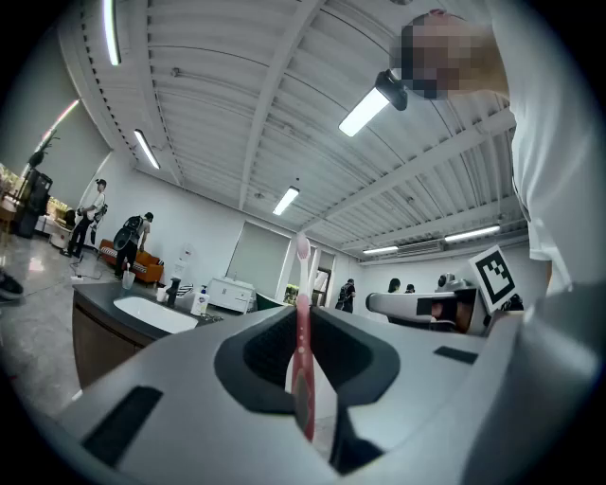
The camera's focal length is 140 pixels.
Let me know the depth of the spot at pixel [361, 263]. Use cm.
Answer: About 530.4 cm
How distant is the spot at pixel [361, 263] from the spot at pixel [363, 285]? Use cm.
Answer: About 87.3 cm
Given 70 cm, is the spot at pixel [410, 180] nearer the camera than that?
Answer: Nope
